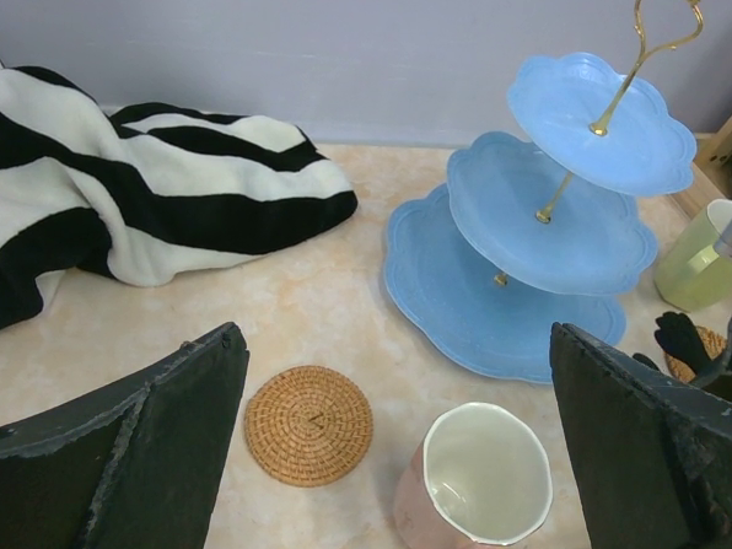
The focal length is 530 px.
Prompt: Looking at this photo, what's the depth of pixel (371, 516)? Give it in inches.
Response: 15.3 in from the camera.

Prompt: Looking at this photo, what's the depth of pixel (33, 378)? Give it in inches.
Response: 15.9 in from the camera.

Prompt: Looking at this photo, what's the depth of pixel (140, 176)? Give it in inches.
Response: 17.8 in from the camera.

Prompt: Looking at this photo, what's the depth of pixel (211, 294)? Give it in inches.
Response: 19.0 in from the camera.

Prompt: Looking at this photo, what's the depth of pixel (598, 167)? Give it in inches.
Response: 14.6 in from the camera.

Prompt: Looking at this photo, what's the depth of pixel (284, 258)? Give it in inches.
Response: 20.6 in from the camera.

